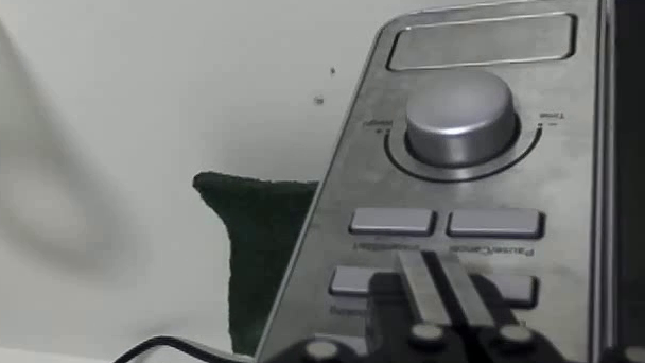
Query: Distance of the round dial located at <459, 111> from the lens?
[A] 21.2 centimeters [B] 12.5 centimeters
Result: A
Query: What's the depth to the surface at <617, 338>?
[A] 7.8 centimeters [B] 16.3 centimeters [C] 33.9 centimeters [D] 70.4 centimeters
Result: B
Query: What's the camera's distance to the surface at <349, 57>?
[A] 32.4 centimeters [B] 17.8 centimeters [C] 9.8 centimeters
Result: A
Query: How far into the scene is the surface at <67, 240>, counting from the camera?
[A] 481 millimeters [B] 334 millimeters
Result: A
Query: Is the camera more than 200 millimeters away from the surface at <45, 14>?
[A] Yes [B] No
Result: A
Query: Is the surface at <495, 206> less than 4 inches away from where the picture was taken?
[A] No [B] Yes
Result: A
